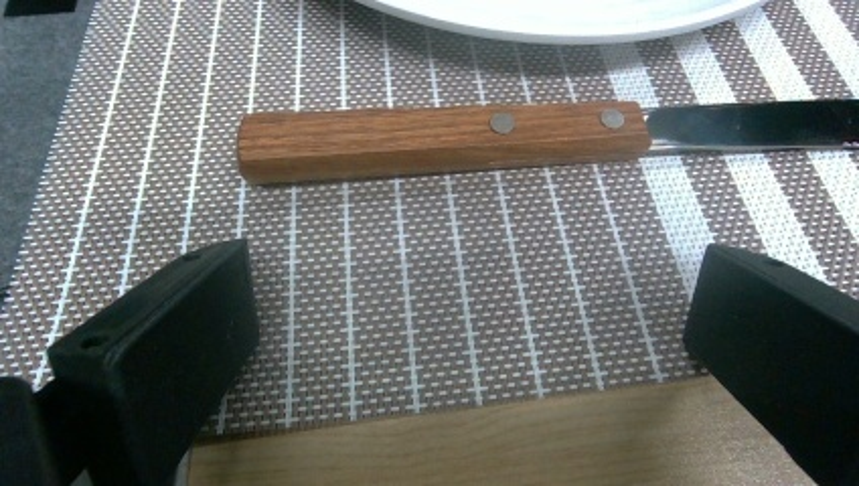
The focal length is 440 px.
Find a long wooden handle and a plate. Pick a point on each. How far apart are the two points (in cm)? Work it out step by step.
Long wooden handle: at (355, 144), depth ≈ 10.2 cm
Plate: at (519, 21), depth ≈ 11.4 cm
Gap across the image ≈ 5.4 cm
Depth gap = 11.4 - 10.2 = 1.2 cm
Distance = sqrt(gap across the image^2 + depth gap^2) = sqrt(5.4^2 + 1.2^2) = 5.5 cm
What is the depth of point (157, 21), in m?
0.135
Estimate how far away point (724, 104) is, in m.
0.123
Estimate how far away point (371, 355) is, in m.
0.093
